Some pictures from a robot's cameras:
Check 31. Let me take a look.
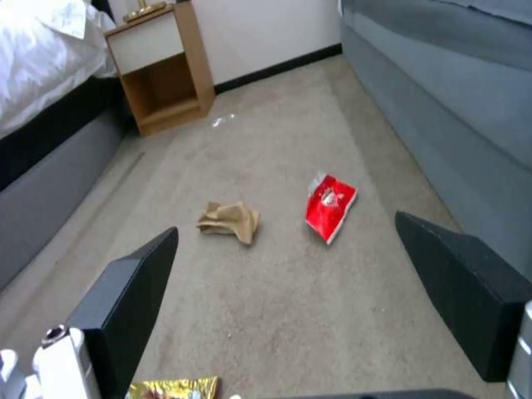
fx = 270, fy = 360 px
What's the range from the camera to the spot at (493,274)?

8.0 centimetres.

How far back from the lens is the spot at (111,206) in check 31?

105.4 centimetres.

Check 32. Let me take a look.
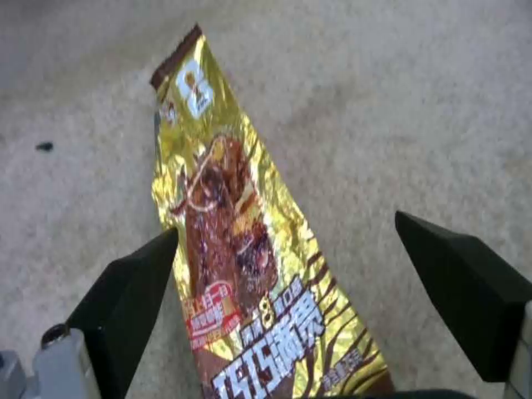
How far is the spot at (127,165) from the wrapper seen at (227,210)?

8.1 centimetres.

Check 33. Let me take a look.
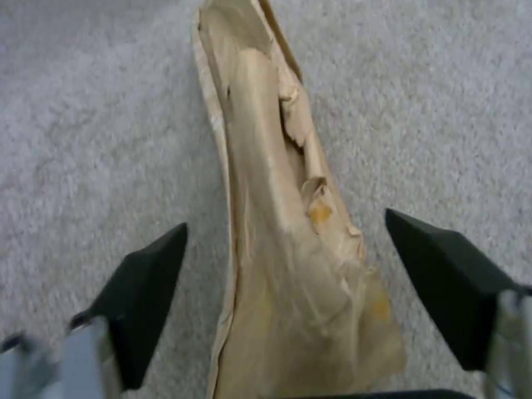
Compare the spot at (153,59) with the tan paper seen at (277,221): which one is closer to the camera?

The tan paper seen at (277,221).

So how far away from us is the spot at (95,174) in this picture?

15.9 centimetres.

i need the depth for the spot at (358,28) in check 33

21.6 centimetres.

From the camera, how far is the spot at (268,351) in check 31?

46.6 centimetres.

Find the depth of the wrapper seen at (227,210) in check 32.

15.4 centimetres.

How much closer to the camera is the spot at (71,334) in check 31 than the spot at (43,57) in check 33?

12.3 centimetres.

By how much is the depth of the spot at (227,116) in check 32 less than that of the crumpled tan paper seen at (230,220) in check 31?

51.1 centimetres.

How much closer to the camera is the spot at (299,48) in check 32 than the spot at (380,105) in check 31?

70.5 centimetres.

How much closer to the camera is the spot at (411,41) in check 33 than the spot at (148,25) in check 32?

4.5 centimetres.

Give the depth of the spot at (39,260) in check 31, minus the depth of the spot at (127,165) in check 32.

72.8 centimetres.

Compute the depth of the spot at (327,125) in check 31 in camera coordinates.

101.7 centimetres.

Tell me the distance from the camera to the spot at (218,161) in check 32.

16.8 centimetres.

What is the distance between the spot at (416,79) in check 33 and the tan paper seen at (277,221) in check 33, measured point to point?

16.3 centimetres.

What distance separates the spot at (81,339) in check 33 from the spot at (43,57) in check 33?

19.4 centimetres.

